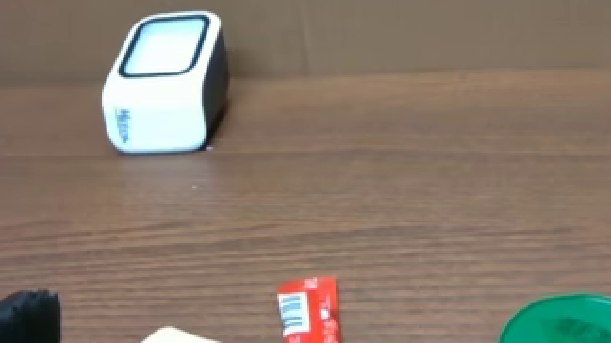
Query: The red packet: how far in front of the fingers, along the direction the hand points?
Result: 18.7 cm
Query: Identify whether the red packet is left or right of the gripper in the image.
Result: Left
